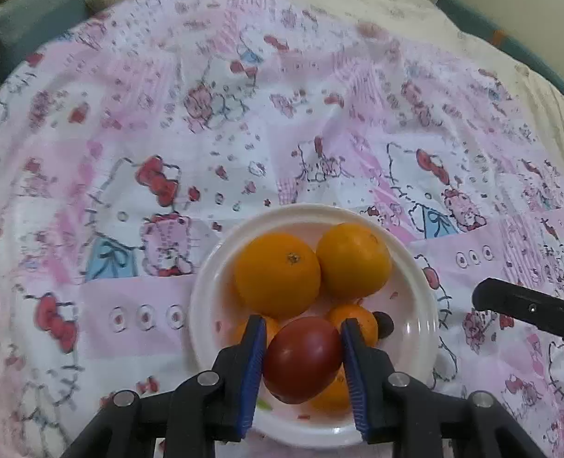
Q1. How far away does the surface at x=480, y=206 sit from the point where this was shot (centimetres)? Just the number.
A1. 29.3

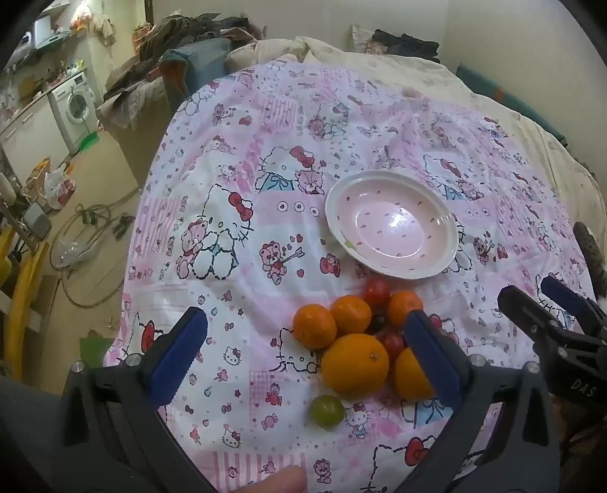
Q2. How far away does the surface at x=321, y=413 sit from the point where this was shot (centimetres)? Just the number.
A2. 16.4

